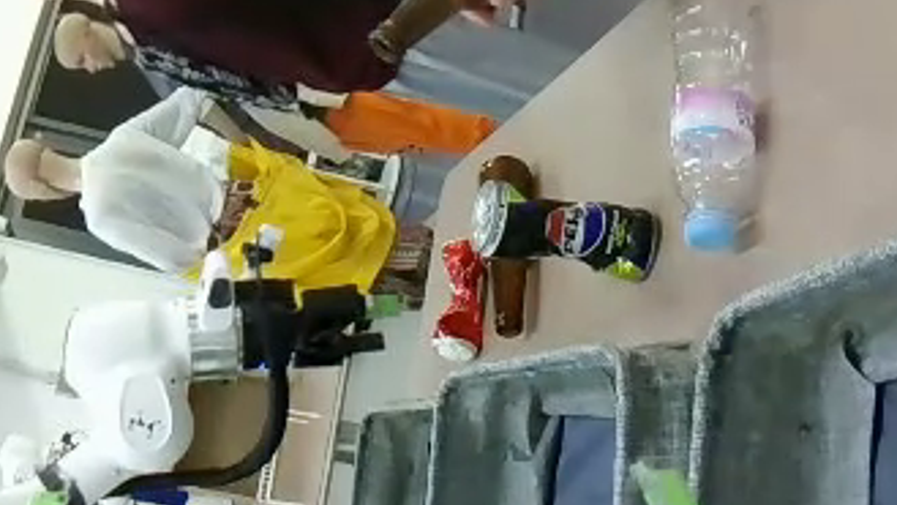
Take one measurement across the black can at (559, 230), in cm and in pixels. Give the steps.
Actual span ≈ 13.7 cm
Endpoints: (476, 217), (659, 247)
Span in pixels = √((659 - 476)² + (247 - 217)²) = 185 px
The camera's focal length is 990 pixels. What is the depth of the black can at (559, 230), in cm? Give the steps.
Depth = focal length × actual span / span in pixels = 990 × 13.7 / 185 = 73.3 cm
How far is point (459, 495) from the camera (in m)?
0.763
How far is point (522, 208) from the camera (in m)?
0.679
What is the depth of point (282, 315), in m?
0.971
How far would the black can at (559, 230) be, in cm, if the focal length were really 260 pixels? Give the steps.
Depth = focal length × actual span / span in pixels = 260 × 13.7 / 185 = 19.3 cm
